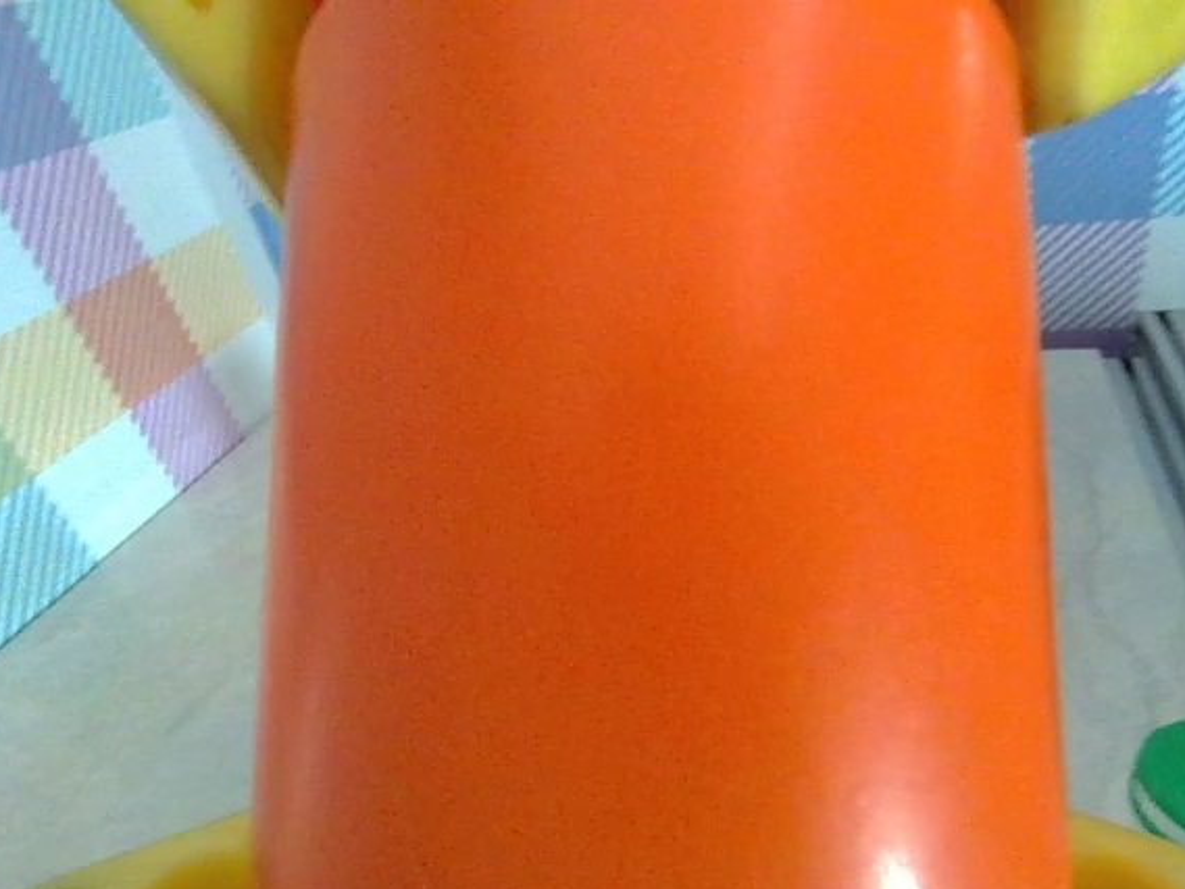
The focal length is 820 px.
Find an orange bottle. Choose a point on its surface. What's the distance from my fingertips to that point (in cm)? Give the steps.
Where the fingertips would meet: at (651, 811), depth: about 9.3 cm
Orange bottle: at (659, 698), depth: about 4.6 cm
Ahead = object depth - fingertip depth = 4.6 - 9.3 = -4.7 cm
Right of the fingertips: about 0.0 cm
Down from the fingertips: about -2.4 cm
Distance = sqrt(ahead^2 + right^2 + down^2) = sqrt((-4.7)^2 + 0.0^2 + (-2.4)^2) = 5.3 cm
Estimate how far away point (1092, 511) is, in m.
0.469
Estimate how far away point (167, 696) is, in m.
0.469
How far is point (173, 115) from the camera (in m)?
0.670
